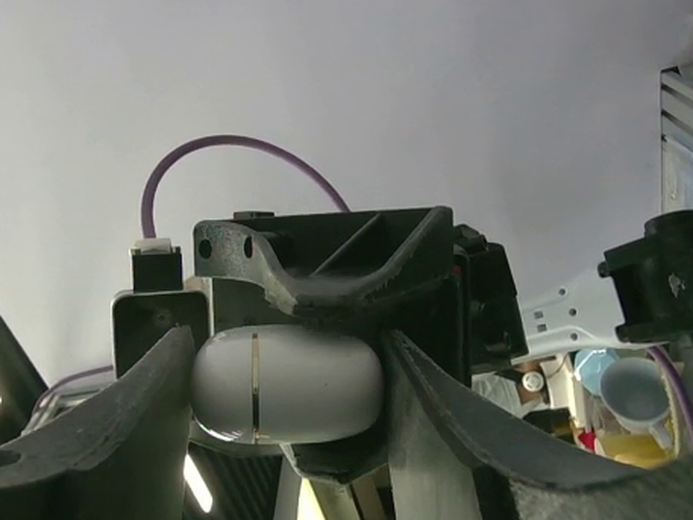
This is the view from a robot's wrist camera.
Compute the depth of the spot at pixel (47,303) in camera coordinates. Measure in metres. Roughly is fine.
0.83 m

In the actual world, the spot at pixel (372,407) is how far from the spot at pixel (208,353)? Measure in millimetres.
36 mm

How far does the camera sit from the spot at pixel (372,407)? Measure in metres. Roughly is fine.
0.13 m

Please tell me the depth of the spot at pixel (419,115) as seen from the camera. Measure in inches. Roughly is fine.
27 in

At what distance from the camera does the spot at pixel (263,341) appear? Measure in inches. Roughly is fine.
5 in

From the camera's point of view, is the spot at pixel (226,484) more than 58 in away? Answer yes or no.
Yes

